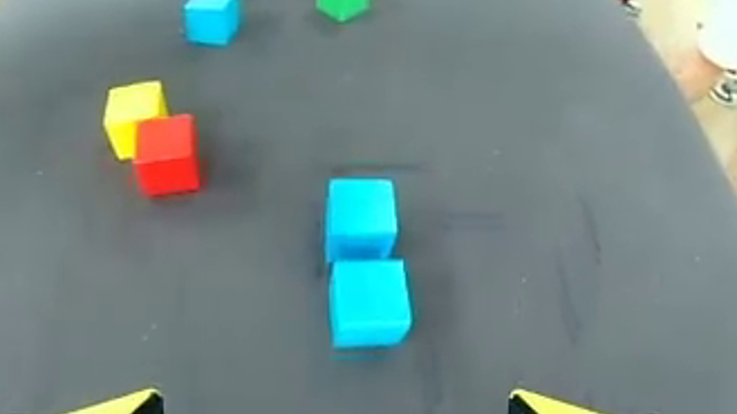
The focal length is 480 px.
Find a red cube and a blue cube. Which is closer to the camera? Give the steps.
Red cube: at (166, 142), depth ≈ 22.3 cm
Blue cube: at (370, 314), depth ≈ 18.9 cm
Compare the depths: 18.9 < 22.3
Closer: blue cube
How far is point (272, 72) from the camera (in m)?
0.298
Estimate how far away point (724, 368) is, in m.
0.218
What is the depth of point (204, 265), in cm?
22.3
